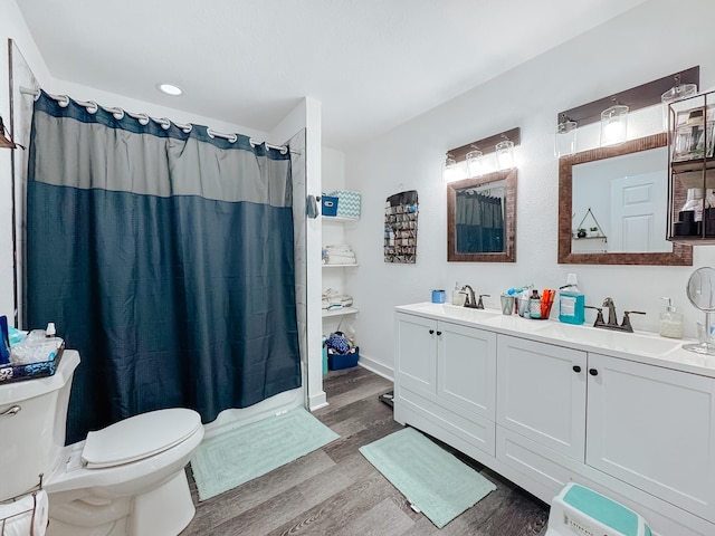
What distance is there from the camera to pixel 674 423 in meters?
1.07

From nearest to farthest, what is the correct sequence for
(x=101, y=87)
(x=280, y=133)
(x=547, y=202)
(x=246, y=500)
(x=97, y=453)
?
(x=97, y=453)
(x=246, y=500)
(x=547, y=202)
(x=101, y=87)
(x=280, y=133)

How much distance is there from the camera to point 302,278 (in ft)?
7.97

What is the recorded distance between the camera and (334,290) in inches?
134

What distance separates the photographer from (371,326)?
10.4ft

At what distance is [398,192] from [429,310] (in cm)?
126

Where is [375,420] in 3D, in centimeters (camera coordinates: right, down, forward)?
(14, 112, 221)

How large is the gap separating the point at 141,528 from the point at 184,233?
1494mm

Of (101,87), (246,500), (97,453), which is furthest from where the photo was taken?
(101,87)

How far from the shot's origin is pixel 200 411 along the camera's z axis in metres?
1.96

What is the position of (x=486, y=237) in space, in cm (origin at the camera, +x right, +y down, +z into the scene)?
(91, -22, 212)

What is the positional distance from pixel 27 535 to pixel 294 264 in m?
1.88

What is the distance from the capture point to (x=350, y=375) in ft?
9.86

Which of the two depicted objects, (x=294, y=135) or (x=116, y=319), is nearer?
(x=116, y=319)

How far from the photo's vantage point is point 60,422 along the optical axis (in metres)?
1.25

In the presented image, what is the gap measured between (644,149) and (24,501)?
2.65 metres

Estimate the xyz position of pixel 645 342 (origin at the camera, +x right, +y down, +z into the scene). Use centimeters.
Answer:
(131, 34, 137)

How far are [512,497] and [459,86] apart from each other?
2540mm

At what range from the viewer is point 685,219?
1143 millimetres

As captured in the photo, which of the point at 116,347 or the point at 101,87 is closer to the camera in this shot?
the point at 116,347

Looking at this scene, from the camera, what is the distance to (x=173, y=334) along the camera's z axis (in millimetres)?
1924

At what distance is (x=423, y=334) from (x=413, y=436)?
2.26 ft

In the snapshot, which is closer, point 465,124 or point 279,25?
point 279,25
